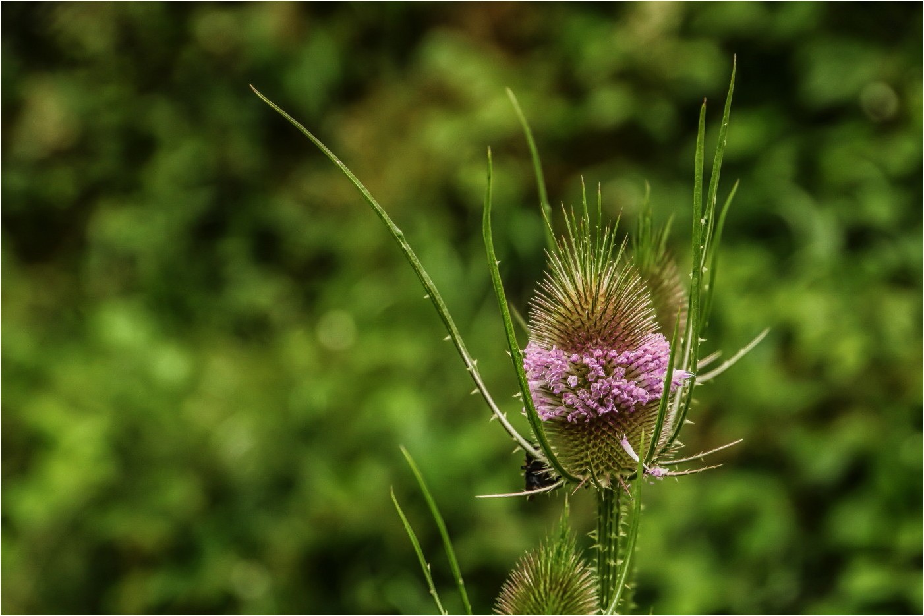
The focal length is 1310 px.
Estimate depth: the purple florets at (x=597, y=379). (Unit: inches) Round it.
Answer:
Approx. 13 in
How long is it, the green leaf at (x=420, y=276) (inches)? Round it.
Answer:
Approx. 4 in
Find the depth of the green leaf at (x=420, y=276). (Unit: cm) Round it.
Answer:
Approx. 30 cm
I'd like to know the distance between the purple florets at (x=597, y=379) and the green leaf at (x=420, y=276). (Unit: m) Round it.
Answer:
Approx. 0.06 m
